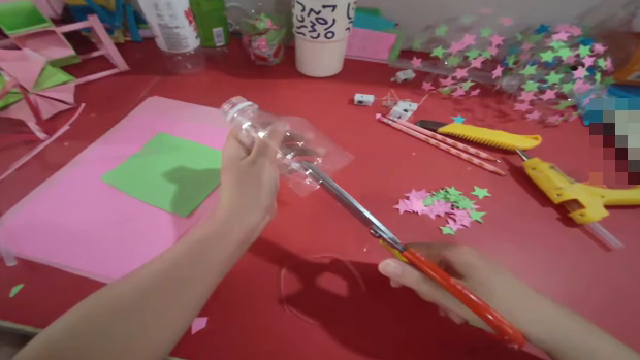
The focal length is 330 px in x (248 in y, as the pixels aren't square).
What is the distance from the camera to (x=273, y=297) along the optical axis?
0.285 meters

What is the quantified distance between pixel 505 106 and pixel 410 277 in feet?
1.329

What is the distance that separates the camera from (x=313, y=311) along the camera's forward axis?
28.0 centimetres

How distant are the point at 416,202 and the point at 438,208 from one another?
23mm

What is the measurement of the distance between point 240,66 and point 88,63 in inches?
10.02

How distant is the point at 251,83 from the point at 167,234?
12.74 inches

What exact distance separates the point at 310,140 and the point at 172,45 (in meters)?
0.314

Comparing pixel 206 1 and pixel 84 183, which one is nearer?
pixel 84 183

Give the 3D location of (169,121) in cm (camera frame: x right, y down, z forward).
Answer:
(-20.4, -10.3, 42.9)

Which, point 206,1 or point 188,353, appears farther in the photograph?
point 206,1

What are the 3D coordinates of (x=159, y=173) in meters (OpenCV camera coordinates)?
(-0.188, -0.010, 0.369)

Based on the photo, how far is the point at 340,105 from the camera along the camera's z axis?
18.51 inches

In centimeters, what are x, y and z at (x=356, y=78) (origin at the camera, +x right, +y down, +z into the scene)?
(5.4, -20.8, 51.6)

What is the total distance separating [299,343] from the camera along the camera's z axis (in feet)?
0.875

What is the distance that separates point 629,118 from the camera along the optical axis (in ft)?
1.525

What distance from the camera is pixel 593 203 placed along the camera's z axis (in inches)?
13.96

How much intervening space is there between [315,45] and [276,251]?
1.201ft

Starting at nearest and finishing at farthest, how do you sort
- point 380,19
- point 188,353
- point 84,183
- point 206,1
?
point 188,353
point 84,183
point 206,1
point 380,19

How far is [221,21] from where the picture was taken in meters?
0.470

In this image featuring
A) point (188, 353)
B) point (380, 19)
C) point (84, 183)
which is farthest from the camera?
point (380, 19)

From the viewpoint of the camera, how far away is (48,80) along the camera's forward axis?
38.9 centimetres

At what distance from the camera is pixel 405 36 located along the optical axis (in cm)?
53.0

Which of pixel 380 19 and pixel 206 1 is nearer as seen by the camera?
pixel 206 1
